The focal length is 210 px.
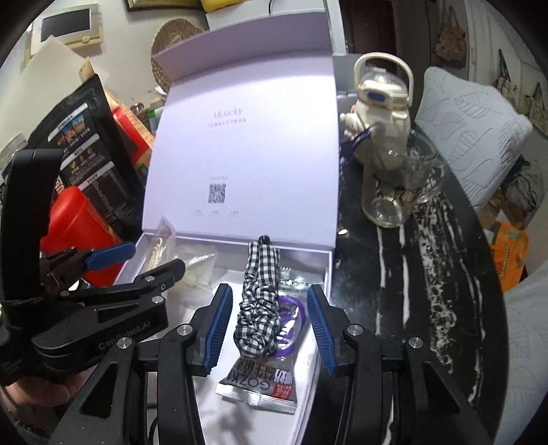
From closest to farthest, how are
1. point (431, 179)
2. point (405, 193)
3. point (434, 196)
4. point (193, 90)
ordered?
1. point (405, 193)
2. point (193, 90)
3. point (434, 196)
4. point (431, 179)

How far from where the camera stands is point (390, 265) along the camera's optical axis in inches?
8.27

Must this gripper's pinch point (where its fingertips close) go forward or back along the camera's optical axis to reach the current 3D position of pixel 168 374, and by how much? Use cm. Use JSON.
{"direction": "back", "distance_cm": 7.9}

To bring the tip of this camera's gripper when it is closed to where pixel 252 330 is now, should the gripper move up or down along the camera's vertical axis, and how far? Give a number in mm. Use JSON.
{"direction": "down", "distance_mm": 30}

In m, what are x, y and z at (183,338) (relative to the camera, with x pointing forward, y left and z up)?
(0.069, 0.033, -0.040)

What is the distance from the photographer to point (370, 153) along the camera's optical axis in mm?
193

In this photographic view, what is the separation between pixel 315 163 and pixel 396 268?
0.148 meters

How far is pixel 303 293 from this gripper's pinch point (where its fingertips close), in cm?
5.2

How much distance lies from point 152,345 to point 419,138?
0.322m

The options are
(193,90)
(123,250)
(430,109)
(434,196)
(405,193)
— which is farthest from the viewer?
(430,109)

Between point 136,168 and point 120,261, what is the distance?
0.512 feet

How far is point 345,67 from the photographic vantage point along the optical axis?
325 mm

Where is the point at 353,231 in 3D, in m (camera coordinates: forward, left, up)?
(0.251, -0.104, 0.003)

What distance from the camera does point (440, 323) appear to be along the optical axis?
0.499 feet

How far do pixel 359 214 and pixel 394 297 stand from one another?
0.123 metres

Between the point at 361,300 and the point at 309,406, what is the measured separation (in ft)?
0.407

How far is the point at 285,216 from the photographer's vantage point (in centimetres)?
17.9

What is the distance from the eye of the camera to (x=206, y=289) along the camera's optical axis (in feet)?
0.744

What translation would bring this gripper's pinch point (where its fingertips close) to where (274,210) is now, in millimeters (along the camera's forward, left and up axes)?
(52, -3, 56)

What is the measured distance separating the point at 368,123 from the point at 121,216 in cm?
39.9

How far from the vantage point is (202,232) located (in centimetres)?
20.2

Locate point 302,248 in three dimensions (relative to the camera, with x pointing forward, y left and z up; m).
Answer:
(0.176, -0.027, -0.013)

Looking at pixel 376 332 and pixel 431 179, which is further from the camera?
pixel 431 179

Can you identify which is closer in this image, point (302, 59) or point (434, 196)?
point (302, 59)

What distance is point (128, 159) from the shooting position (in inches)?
9.40

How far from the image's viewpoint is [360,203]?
280 millimetres

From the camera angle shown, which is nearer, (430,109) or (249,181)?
(249,181)
